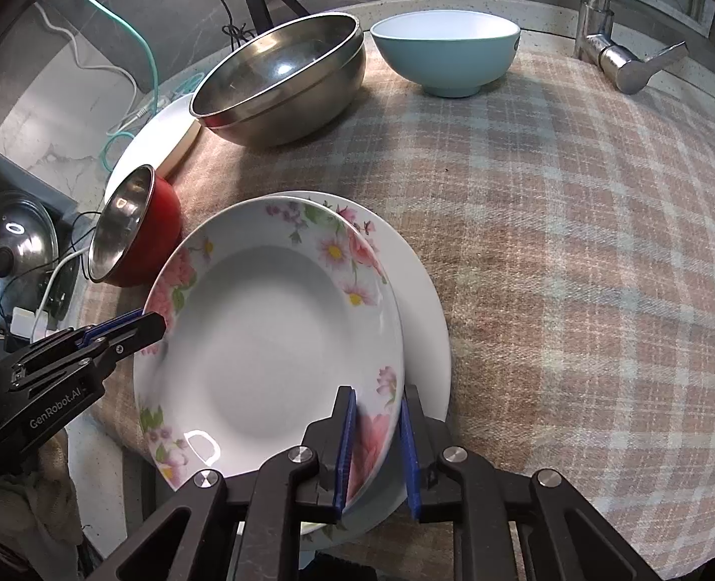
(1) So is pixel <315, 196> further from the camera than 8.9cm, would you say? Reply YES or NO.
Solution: YES.
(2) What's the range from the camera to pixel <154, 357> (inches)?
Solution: I'd estimate 6.5in.
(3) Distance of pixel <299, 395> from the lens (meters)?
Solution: 0.150m from the camera.
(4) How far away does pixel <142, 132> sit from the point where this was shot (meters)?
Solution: 0.325m or so.
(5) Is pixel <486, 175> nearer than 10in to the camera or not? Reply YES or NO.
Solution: YES.
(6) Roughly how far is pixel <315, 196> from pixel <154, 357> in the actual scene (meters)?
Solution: Around 0.143m, point to point.
